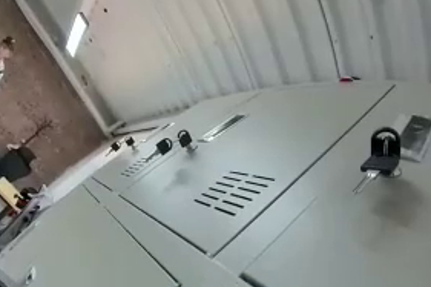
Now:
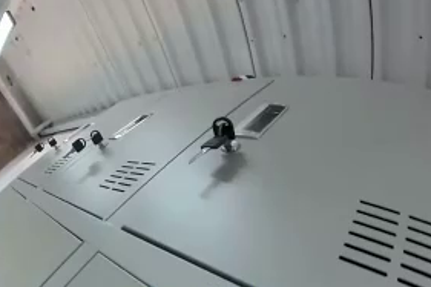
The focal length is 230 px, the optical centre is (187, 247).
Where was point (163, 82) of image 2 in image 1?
[240, 83]
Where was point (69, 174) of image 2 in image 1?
[151, 179]
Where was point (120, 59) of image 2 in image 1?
[194, 60]
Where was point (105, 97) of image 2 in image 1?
[179, 98]
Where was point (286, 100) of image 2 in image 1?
[425, 112]
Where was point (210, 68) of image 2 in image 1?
[291, 69]
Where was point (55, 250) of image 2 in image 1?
out of view
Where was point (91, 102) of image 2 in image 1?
[165, 103]
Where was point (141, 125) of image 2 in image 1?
[237, 127]
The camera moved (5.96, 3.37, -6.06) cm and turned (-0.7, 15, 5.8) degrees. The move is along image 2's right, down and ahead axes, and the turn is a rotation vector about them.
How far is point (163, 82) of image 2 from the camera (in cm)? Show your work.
Match in image 1: (240, 83)
Lens distortion: too large to triangulate
Depth ≈ 178.0 cm
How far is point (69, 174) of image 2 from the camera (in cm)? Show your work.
Match in image 1: (151, 179)
Lens distortion: too large to triangulate
Depth ≈ 38.3 cm
